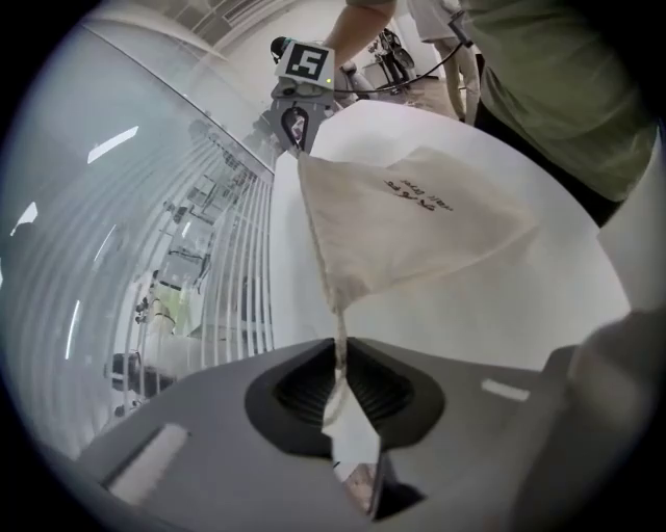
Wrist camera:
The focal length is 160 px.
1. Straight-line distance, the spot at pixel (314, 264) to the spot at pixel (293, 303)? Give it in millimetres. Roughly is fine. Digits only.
82
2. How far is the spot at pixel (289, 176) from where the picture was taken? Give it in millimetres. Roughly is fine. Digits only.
533
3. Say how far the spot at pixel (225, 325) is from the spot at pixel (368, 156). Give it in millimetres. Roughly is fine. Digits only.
458
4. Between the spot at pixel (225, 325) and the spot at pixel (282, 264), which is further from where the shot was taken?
spot at pixel (282, 264)
